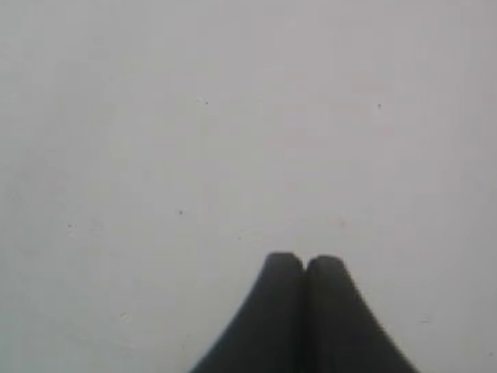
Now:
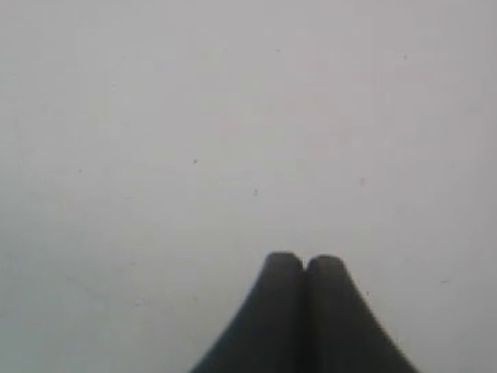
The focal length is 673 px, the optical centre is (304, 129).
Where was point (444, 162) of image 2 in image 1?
[419, 205]
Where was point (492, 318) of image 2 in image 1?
[471, 356]
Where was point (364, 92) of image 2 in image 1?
[341, 141]
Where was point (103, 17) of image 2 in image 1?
[89, 78]
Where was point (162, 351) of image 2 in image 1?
out of view
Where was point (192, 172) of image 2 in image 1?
[177, 223]
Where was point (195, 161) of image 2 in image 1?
[179, 212]
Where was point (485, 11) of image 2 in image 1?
[452, 61]
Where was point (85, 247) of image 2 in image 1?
[74, 301]
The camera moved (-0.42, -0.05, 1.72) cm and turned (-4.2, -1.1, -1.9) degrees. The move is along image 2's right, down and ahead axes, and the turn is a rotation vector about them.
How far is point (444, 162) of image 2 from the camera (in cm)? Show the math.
Same point in image 1: (419, 205)
Lens distortion: small
Without the rotation = (419, 205) rotated by (4.2, 1.1, 1.9) degrees = (430, 160)
Parallax in x = 430 - 444 = -14 px
Pixels from centre = 430 - 304 = 126 px
Depth = (focal length · move right - pixels from centre · move ahead) / parallax = (673 · (-0.42) - 126 · 1.72) / (-14) = (-282.66 - 216.72) / (-14) = -499.38 / (-14) = 35.7 cm
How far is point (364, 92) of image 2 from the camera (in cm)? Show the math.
Same point in image 1: (341, 141)
Lens distortion: small
Without the rotation = (341, 141) rotated by (4.2, 1.1, 1.9) degrees = (354, 93)
Parallax in x = 354 - 364 = -10 px
Pixels from centre = 354 - 304 = 50 px
Depth = (focal length · move right - pixels from centre · move ahead) / parallax = (673 · (-0.42) - 50 · 1.72) / (-10) = (-282.66 - 86) / (-10) = -368.66 / (-10) = 36.9 cm
